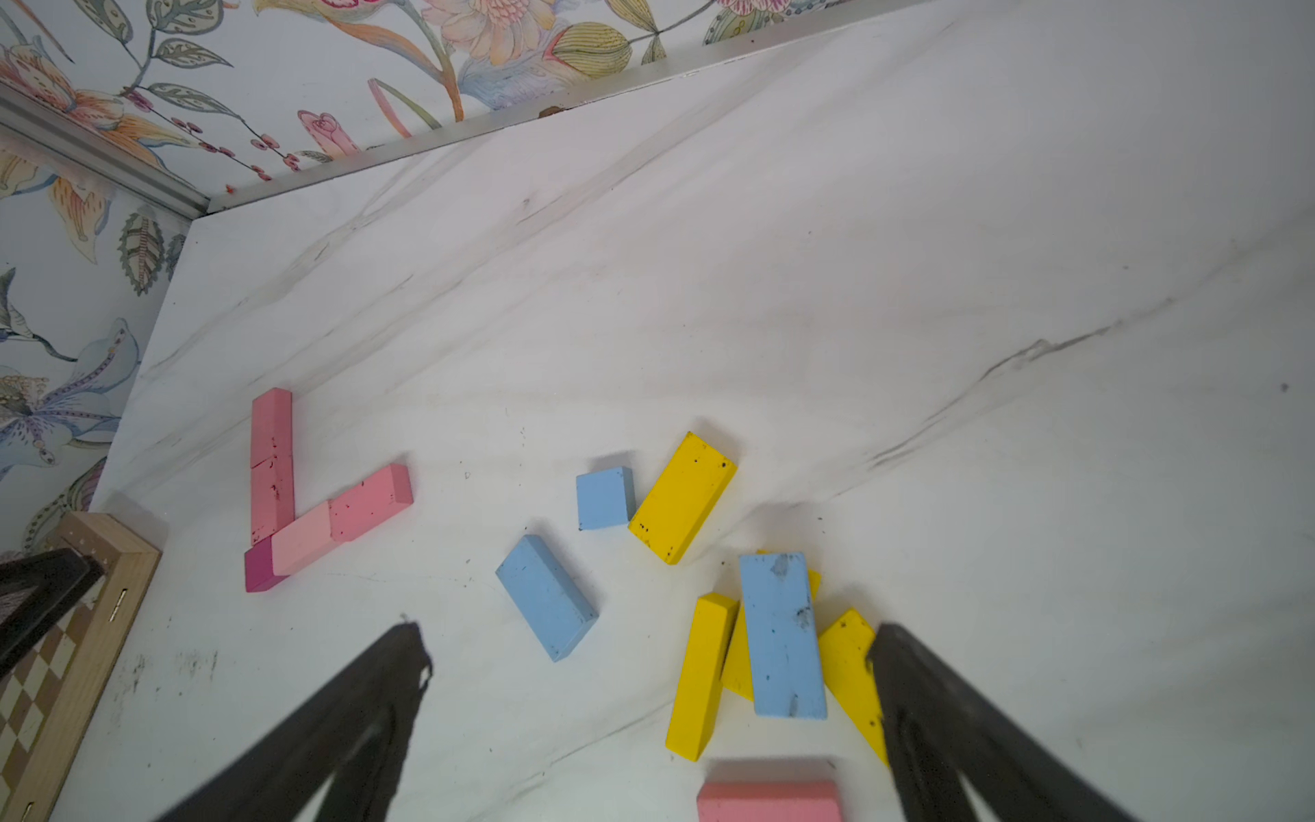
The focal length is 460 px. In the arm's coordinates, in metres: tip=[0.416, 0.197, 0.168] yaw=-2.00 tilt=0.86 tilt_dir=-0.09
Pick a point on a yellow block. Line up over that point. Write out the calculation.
Yellow block: pixel (673, 512)
Where the gripper would land: (743, 610)
Offset right in the picture ≈ -0.037 m
Offset up in the picture ≈ 0.042 m
Picture right, in the arm's axes = (cos(yaw), sin(yaw)) = (cos(-2.00), sin(-2.00)) = (-0.416, -0.909)
Picture up, in the arm's axes = (-sin(yaw), cos(yaw)) = (0.909, -0.416)
Move = offset right × picture right + offset up × picture up = -0.037 × (-0.416, -0.909) + 0.042 × (0.909, -0.416) = (0.054, 0.016) m
Goal = tip + move = (0.416, 0.197) + (0.054, 0.016) = (0.470, 0.213) m
Distance to move = √(0.054² + 0.016²) = 0.056 m
Already lined up (within 0.02 m)? 0.056 ≥ 0.02, so no
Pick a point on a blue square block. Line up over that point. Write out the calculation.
Blue square block: pixel (605, 489)
Where the gripper would land: (743, 610)
Offset right in the picture ≈ -0.078 m
Offset up in the picture ≈ 0.055 m
Picture right, in the arm's axes = (cos(yaw), sin(yaw)) = (cos(-2.00), sin(-2.00)) = (-0.416, -0.909)
Picture up, in the arm's axes = (-sin(yaw), cos(yaw)) = (0.909, -0.416)
Move = offset right × picture right + offset up × picture up = -0.078 × (-0.416, -0.909) + 0.055 × (0.909, -0.416) = (0.082, 0.048) m
Goal = tip + move = (0.416, 0.197) + (0.082, 0.048) = (0.498, 0.245) m
Distance to move = √(0.082² + 0.048²) = 0.095 m
Already lined up (within 0.02 m)? 0.095 ≥ 0.02, so no
